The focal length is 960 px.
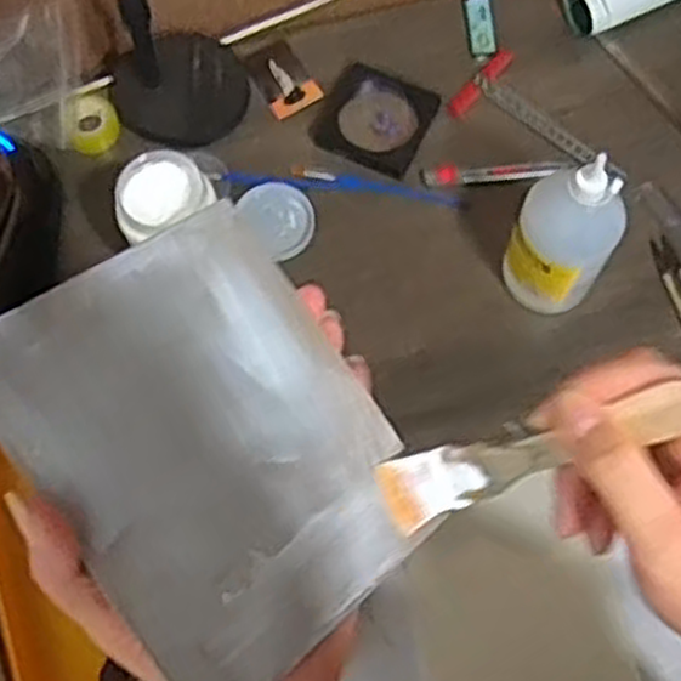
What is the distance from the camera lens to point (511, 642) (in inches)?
29.05

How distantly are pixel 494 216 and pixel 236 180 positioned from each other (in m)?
0.235

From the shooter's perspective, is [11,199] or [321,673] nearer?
[321,673]

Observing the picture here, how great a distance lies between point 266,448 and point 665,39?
715 mm

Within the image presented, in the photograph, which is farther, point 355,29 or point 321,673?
point 355,29

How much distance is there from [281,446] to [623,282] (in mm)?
510

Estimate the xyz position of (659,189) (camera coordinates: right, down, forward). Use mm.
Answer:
(293, -138, 871)

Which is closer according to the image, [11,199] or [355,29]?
[11,199]

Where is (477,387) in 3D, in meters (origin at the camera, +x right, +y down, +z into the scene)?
(0.115, 0.040, 0.807)

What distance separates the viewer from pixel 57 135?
867mm

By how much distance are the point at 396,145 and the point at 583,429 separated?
58.7cm

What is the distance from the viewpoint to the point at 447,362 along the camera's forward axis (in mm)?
814

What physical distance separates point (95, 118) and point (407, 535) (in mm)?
615

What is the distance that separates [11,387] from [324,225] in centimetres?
54.0

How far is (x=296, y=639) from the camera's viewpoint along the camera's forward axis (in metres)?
0.361

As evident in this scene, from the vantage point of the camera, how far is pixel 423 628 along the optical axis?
742 millimetres

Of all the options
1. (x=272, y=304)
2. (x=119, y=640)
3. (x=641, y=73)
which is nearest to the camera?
(x=119, y=640)

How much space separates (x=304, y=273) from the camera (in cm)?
84.4

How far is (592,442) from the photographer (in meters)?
0.334

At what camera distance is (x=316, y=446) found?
38.7 centimetres

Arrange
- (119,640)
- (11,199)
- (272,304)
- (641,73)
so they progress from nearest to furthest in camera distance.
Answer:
1. (119,640)
2. (272,304)
3. (11,199)
4. (641,73)

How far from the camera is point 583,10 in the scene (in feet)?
2.957

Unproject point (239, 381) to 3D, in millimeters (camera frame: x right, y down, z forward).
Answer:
(-40, 16, 380)
